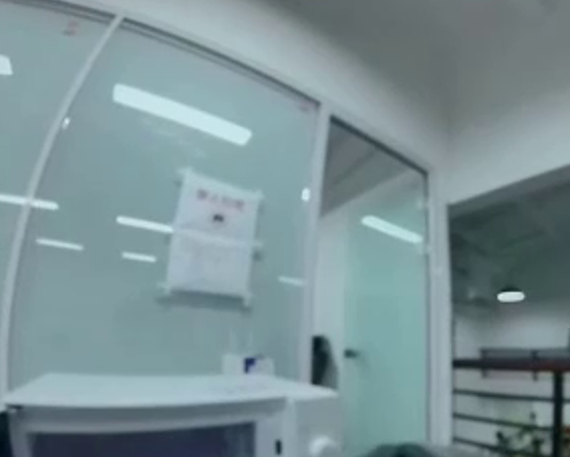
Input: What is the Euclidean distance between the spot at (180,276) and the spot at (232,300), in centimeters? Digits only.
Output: 21.7
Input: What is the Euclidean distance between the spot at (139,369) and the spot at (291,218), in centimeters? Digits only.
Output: 86.5
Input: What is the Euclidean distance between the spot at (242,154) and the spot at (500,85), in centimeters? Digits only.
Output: 198.6
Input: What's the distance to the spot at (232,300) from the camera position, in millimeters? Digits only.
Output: 1222
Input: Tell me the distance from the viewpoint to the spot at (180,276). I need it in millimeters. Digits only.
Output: 1169
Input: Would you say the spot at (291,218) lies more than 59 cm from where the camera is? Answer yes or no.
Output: yes
